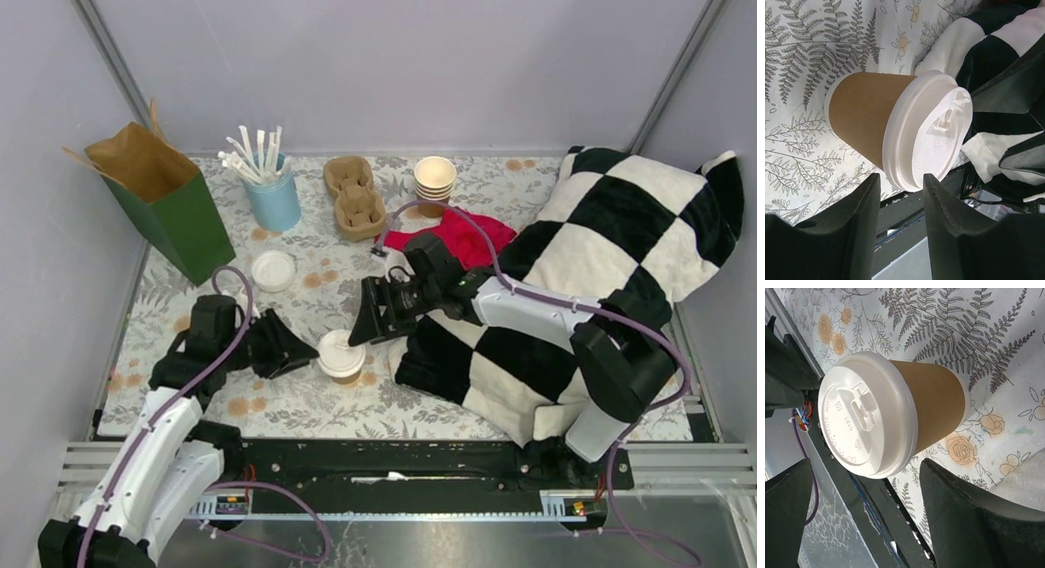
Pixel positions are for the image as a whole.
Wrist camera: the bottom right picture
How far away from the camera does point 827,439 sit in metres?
0.197

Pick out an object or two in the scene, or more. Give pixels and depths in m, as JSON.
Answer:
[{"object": "lid", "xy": [866, 413], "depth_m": 0.157}, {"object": "cup", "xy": [926, 404], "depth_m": 0.167}]

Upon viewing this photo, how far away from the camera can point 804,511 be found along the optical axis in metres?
0.122

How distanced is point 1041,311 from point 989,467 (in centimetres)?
12.0

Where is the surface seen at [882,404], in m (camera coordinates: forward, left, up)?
(0.145, 0.013, 0.013)

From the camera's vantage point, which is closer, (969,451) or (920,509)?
(969,451)

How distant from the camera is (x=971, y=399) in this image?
0.222 metres

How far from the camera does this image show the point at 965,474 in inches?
9.52

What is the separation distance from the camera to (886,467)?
0.161 metres

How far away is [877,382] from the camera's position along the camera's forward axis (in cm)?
14.9

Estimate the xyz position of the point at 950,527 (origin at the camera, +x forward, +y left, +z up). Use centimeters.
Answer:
(9.5, -1.6, -3.7)

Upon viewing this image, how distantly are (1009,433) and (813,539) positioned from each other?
522mm

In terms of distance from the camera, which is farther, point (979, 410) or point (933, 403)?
point (979, 410)

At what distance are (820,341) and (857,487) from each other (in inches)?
8.85

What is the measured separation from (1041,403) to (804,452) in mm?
420

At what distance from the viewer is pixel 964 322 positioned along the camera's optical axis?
0.695 ft

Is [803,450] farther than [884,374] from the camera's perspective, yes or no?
Yes

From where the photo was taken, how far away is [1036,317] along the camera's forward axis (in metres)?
0.179
